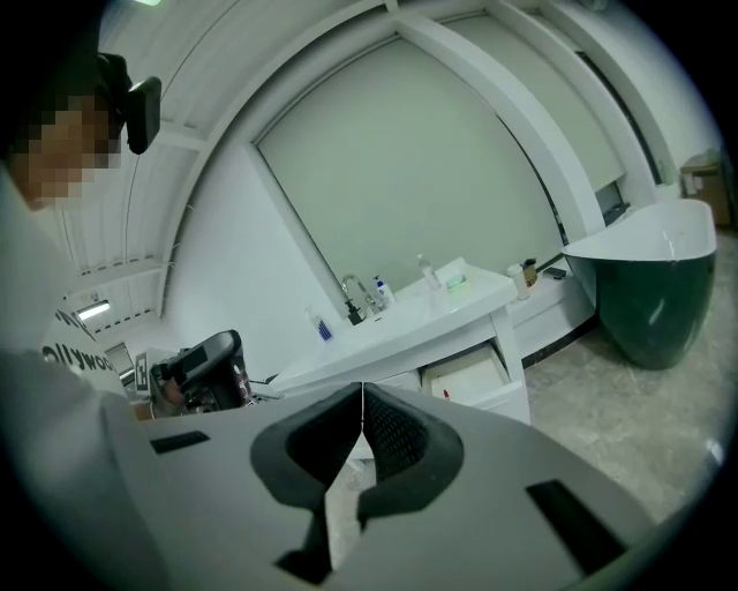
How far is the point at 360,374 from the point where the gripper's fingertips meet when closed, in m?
0.517

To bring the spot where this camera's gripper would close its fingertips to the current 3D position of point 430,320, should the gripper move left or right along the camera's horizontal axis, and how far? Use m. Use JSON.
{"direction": "right", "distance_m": 0.177}

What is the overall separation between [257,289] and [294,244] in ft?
1.715

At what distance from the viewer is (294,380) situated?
639 mm

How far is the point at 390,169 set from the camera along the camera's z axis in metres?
0.943

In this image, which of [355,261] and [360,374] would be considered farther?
[355,261]

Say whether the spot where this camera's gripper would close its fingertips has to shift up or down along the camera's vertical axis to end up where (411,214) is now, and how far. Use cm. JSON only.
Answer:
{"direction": "up", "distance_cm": 56.5}

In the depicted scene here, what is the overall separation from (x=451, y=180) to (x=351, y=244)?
2.475 ft

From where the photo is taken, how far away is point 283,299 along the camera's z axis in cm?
119.5

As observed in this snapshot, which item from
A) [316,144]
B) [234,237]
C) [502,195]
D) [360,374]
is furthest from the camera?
[234,237]

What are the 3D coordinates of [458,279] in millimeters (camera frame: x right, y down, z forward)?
(348, -66, 611)

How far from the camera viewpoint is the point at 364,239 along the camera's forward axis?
3.651 ft

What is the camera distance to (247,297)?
4.315 ft

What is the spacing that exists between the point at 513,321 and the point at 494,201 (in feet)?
2.359

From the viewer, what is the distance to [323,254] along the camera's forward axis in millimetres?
1219

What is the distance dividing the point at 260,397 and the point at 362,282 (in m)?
1.135

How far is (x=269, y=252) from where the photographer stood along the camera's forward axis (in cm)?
112.3

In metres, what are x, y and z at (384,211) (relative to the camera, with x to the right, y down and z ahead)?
(0.116, -0.540, 1.030)

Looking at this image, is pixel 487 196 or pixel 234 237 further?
pixel 234 237

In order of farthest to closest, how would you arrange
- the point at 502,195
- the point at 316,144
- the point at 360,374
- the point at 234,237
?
the point at 234,237 → the point at 316,144 → the point at 502,195 → the point at 360,374

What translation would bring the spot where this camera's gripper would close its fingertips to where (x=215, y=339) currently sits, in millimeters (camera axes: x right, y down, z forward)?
(-174, -2, 61)

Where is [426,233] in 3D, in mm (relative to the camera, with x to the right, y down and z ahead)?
(368, -391, 1004)

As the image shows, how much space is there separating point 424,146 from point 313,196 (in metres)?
0.818

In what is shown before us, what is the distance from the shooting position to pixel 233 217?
1.150 meters

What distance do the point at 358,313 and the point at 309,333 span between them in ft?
1.554

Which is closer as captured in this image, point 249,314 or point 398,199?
point 398,199

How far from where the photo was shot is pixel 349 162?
3.237 feet
